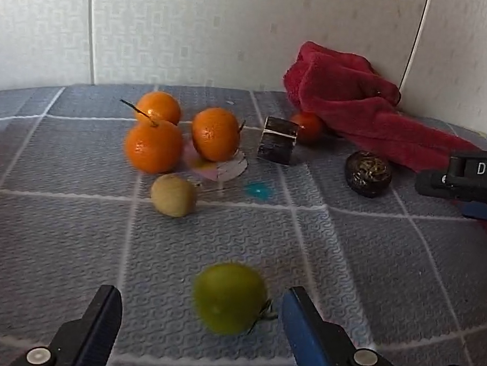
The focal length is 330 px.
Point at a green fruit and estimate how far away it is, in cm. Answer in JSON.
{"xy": [231, 300], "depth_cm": 13.6}
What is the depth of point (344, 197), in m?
0.236
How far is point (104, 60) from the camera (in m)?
0.334
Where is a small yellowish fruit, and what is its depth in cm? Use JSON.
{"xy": [175, 194], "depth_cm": 19.3}
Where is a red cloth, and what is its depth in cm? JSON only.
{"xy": [335, 86], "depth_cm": 26.2}
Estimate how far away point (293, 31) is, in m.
0.323
